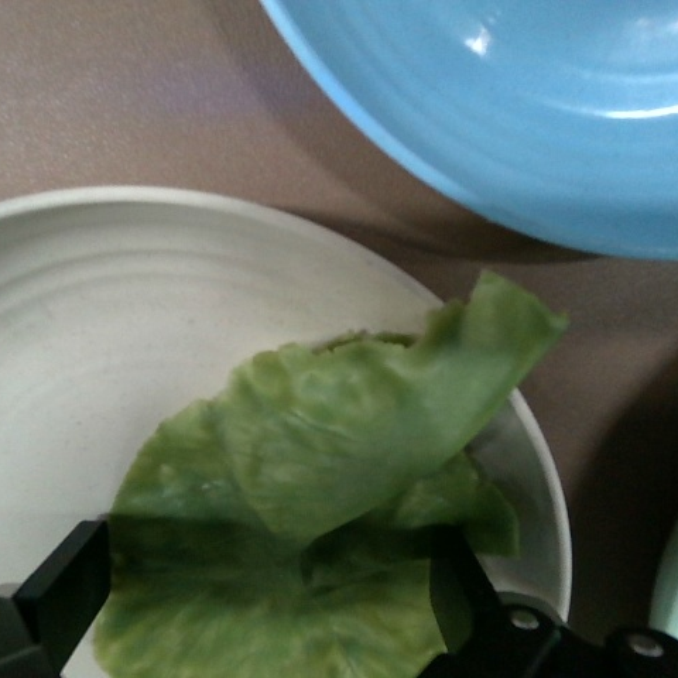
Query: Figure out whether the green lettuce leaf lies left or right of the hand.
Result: right
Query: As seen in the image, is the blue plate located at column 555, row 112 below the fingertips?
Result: no
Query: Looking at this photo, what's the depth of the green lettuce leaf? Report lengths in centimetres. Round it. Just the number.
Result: 12
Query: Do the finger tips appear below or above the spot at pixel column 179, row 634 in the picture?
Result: above
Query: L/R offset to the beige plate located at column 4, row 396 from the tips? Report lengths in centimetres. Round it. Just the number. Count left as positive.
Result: 6
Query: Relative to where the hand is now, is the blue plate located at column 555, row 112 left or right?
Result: right
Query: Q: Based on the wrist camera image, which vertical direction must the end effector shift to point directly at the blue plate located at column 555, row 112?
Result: up
